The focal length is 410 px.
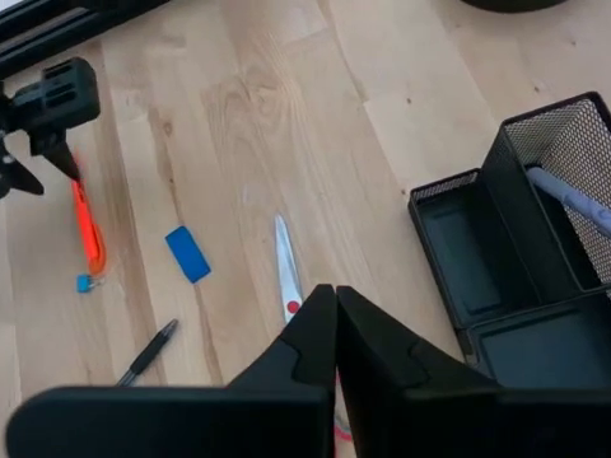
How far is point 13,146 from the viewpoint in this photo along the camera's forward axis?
1.434 ft

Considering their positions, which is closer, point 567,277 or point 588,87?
point 567,277

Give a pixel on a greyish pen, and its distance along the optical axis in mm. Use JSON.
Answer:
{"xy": [602, 219], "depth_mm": 241}

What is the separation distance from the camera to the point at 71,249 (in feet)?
1.269

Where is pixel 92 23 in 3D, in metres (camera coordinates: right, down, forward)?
(-0.235, -0.227, 0.442)

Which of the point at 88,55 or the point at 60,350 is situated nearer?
the point at 60,350

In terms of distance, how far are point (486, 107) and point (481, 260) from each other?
0.428ft

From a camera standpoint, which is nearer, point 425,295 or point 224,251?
point 425,295

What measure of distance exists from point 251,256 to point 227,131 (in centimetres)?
12.5

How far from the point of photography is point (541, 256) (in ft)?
0.796

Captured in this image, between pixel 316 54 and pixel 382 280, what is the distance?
0.224m

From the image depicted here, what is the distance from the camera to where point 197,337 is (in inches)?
13.43

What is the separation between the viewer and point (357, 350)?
0.079m

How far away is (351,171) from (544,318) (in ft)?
0.597

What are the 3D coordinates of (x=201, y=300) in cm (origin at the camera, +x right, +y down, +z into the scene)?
(-8.9, 6.2, 34.9)

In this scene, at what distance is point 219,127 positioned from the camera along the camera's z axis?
39.1 cm

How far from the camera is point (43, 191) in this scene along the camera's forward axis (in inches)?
16.19

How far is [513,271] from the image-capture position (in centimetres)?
29.5
